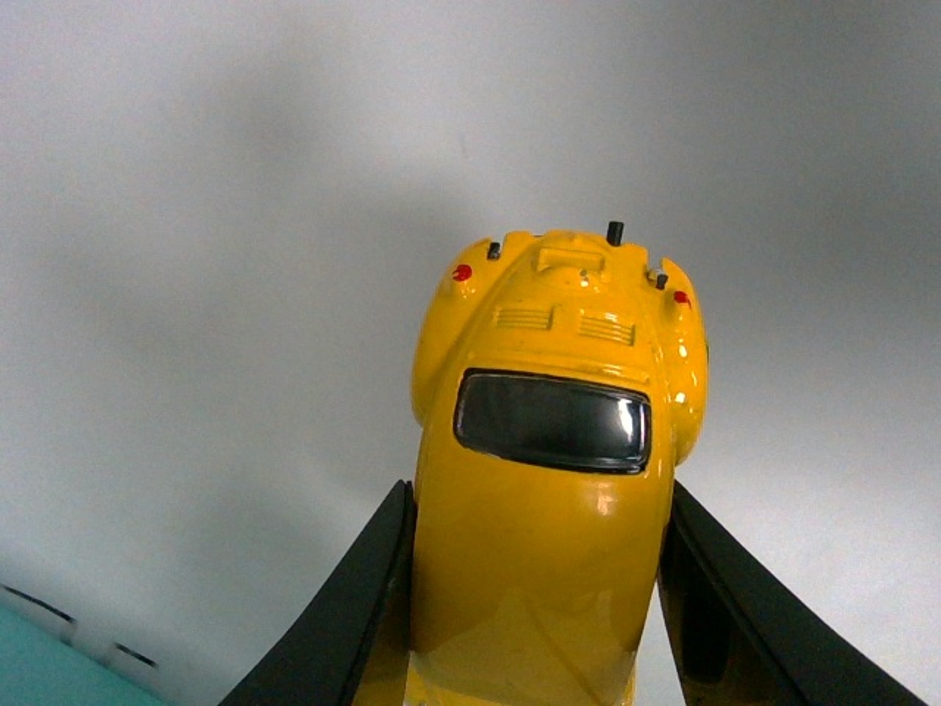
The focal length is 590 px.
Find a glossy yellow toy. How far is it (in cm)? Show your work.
Position in the image: (560, 383)
Edges: (418, 463), (674, 466)
Size in the image = sqrt((674 - 418)^2 + (466 - 463)^2) = 256 px
Real size ≈ 3.5 cm
Distance = focal length * real size / size in the image = 590 * 3.5 / 256 = 8.1 cm
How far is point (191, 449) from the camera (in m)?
0.231
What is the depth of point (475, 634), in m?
0.079
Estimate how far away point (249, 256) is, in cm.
22.2
